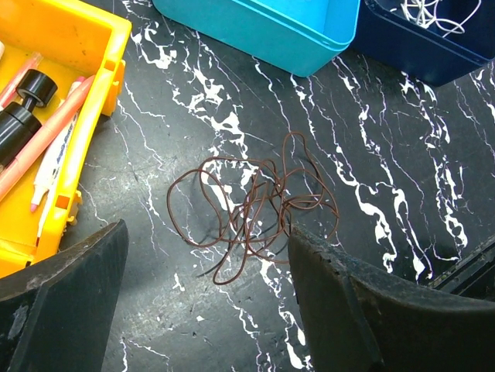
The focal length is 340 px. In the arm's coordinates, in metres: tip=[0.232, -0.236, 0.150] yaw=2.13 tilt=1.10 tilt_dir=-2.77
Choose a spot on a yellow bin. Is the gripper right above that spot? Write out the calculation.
Yellow bin: at (63, 29)
Going straight down, the gripper lands at: (151, 240)
Error right in the image ≈ -0.074 m
Error up in the image ≈ 0.137 m
Image right, in the arm's axes = (cos(yaw), sin(yaw)) = (cos(2.13), sin(2.13)) = (-0.531, 0.848)
Image up, in the arm's axes = (-sin(yaw), cos(yaw)) = (-0.848, -0.531)
Move = error right × image right + error up × image up = -0.074 × (-0.531, 0.848) + 0.137 × (-0.848, -0.531) = (-0.077, -0.135) m
Goal = tip + move = (0.232, -0.236) + (-0.077, -0.135) = (0.155, -0.371) m
Distance to move = √((-0.077)² + (-0.135)²) = 0.155 m
Lined up (within 0.02 m)? 0.155 ≥ 0.02, so no
